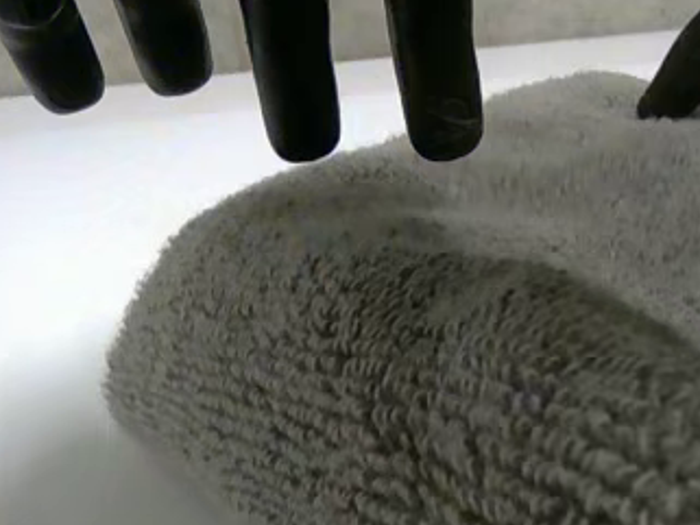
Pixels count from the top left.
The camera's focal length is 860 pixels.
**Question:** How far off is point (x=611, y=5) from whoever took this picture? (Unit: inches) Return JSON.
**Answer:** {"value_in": 31.5}

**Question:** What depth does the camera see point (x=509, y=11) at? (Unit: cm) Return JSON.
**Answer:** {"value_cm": 77.1}

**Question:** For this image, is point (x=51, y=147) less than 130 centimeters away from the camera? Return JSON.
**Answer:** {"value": true}

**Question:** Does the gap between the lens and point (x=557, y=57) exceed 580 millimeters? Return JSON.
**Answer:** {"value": true}

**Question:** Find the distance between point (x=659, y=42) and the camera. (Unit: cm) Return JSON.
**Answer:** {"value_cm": 77.8}

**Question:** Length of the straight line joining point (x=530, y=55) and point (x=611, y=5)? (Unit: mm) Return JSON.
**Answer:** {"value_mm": 120}

